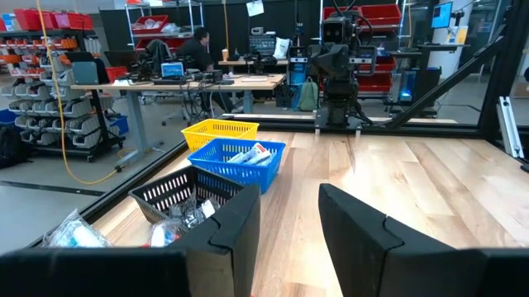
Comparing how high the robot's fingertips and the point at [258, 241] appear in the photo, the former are higher.
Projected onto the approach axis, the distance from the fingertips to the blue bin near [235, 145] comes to 42.6 centimeters.
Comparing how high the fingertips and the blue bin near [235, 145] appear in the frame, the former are lower.
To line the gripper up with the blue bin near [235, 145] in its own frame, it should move 7.5 centimeters to the left and 12.2 centimeters down.
